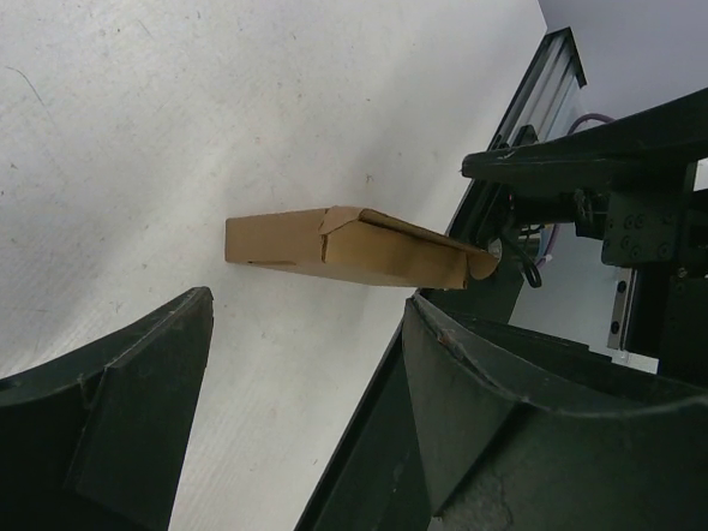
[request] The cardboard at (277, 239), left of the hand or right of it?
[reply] Left!
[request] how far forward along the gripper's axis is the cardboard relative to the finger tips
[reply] About 2.7 inches along the axis.
